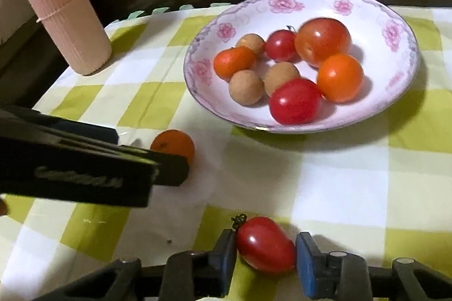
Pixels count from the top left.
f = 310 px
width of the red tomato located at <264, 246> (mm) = 30
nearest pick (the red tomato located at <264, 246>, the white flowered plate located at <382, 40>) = red tomato
